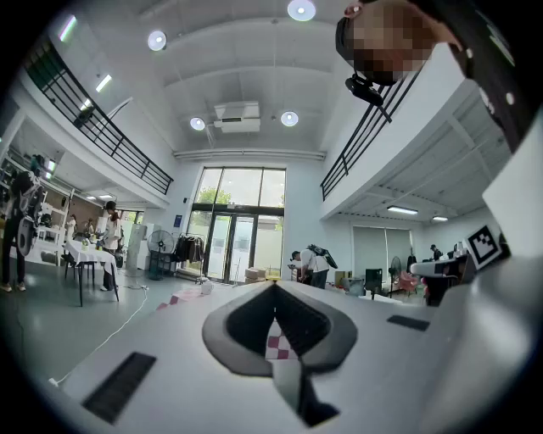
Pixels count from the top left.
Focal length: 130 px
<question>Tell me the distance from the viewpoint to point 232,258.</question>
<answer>4027 millimeters</answer>
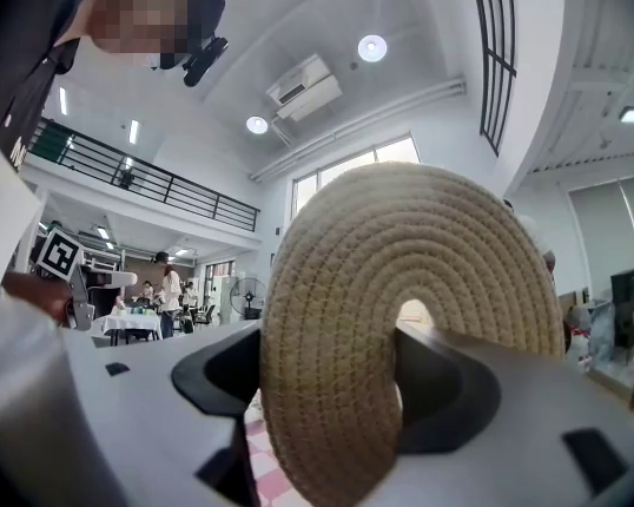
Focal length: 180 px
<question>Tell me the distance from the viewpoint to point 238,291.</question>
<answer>4751 millimeters</answer>
